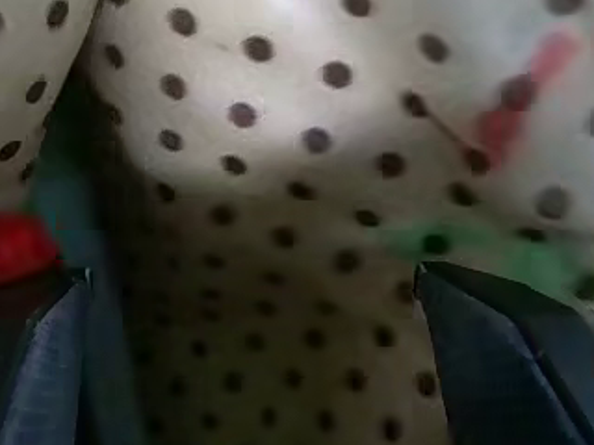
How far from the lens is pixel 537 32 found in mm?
83

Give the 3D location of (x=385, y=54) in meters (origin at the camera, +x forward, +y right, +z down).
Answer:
(0.094, 0.011, -0.021)

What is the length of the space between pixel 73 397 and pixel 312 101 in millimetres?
49

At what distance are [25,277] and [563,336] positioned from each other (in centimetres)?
6.5

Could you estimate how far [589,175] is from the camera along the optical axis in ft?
0.29

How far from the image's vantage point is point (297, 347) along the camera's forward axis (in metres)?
0.13

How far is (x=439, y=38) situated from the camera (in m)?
0.09

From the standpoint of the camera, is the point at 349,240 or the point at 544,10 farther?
the point at 349,240

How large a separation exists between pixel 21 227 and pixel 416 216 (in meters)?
0.06

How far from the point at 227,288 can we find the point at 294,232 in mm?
22

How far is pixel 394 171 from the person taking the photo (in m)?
0.10

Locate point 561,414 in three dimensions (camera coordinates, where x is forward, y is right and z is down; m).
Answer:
(0.070, 0.024, 0.018)

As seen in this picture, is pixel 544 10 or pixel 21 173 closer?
pixel 544 10

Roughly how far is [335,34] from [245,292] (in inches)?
2.05

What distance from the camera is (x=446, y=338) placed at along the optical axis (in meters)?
0.09

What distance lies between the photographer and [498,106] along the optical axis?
0.09 m

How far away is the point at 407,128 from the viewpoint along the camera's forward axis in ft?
0.33

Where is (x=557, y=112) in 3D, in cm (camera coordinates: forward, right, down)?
(8.6, 2.9, -1.3)

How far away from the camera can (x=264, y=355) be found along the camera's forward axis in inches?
5.27

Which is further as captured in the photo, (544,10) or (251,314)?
(251,314)

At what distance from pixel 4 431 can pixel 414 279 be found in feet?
0.21
